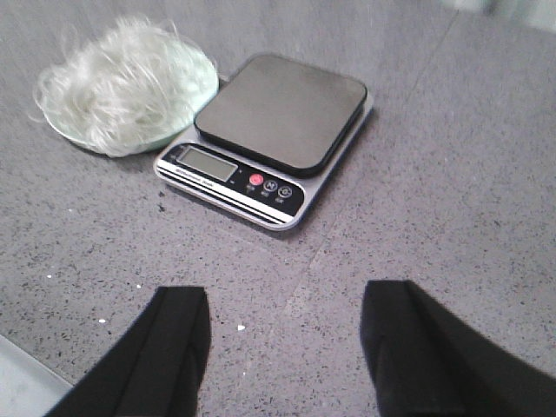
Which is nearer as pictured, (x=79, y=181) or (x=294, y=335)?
(x=294, y=335)

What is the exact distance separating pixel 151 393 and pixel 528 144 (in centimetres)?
47.0

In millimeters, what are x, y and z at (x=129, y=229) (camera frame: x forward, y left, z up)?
(373, 126, -27)

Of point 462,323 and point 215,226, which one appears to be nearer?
point 462,323

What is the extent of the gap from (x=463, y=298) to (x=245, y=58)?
37.8 cm

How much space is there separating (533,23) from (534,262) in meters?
0.408

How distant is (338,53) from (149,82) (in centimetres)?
25.3

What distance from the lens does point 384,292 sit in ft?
0.347

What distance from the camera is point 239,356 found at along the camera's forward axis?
11.89 inches

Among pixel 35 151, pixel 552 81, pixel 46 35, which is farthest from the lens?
pixel 46 35

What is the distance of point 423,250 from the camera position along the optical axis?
0.358 metres

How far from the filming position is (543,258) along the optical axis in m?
0.353

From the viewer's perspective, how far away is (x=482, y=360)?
2.96 inches

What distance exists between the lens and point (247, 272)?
345mm

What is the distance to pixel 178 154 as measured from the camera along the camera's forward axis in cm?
40.2

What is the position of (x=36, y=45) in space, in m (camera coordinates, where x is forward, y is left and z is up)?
(0.563, 0.312, 0.199)

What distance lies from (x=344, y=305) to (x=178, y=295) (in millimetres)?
242

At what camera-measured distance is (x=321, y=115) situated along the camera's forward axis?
41.5 centimetres

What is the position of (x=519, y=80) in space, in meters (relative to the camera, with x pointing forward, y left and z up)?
(0.510, -0.289, 0.140)

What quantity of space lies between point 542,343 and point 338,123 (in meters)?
0.240

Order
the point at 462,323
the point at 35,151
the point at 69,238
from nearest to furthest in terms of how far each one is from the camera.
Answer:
the point at 462,323, the point at 69,238, the point at 35,151

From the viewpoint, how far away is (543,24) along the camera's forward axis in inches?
23.20

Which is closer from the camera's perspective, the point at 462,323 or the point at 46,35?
the point at 462,323
